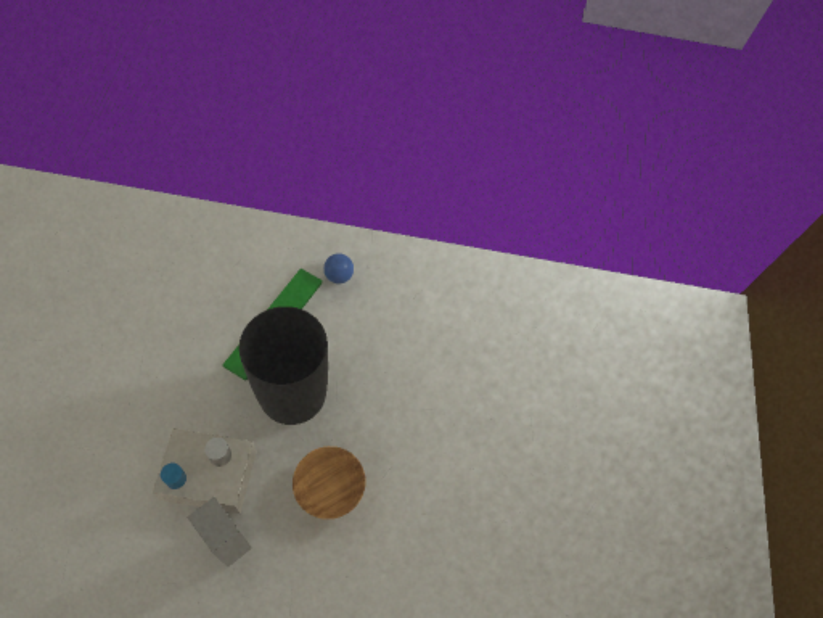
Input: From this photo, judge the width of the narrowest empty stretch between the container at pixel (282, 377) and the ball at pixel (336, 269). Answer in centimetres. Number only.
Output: 11.1
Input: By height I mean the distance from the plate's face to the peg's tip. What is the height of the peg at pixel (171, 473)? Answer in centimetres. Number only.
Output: 2.4
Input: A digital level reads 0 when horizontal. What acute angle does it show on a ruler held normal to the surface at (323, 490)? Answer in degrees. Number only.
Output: 90
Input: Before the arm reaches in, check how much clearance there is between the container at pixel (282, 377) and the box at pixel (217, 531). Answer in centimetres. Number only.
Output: 11.4
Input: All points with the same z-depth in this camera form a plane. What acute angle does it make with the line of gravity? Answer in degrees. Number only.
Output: 62
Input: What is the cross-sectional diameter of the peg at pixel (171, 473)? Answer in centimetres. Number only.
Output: 2.2
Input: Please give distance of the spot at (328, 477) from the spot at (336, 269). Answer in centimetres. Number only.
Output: 26.1
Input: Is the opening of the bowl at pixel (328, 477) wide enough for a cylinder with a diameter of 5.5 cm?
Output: yes
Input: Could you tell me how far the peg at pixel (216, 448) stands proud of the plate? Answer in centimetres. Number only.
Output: 2.8
